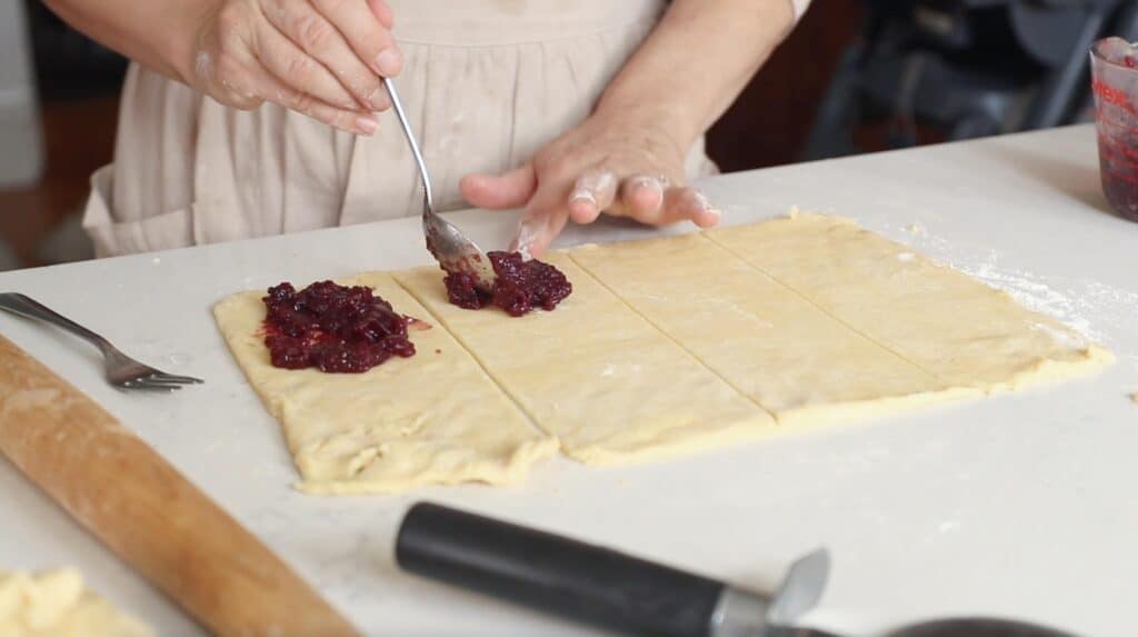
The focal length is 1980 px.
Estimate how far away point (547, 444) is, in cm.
88.2
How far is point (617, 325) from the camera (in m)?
1.003
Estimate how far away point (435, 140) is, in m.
1.215
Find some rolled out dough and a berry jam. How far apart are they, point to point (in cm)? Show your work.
Rolled out dough: at (659, 357), depth ≈ 96.8 cm
Berry jam: at (333, 328), depth ≈ 97.6 cm
Gap in the image plane ≈ 16.1 cm
Depth gap = 97.6 - 96.8 = 0.8 cm
Straight-line distance = √(gap in the image plane² + depth gap²) = √(16.1² + 0.8²) = 16.1 cm
